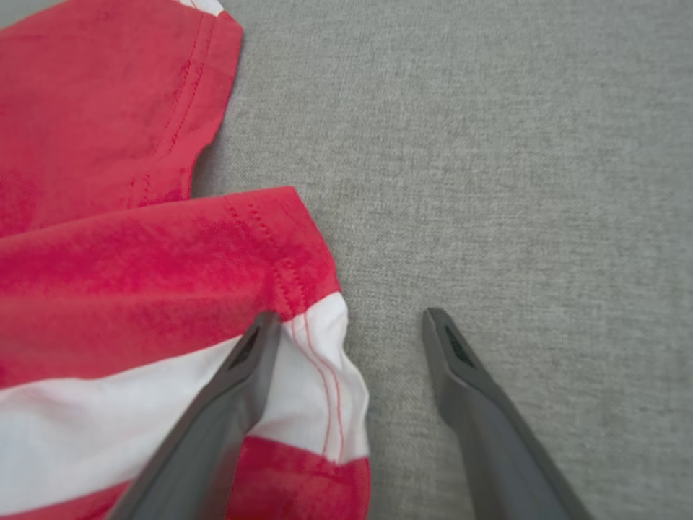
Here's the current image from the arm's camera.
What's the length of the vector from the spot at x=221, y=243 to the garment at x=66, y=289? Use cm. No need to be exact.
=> 5 centimetres
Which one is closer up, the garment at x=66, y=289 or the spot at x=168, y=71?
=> The garment at x=66, y=289
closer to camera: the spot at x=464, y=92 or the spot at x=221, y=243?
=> The spot at x=221, y=243
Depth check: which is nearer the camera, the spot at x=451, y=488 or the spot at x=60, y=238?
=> The spot at x=451, y=488
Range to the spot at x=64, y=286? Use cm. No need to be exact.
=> 10 centimetres
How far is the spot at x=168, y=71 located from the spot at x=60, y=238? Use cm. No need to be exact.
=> 8 centimetres
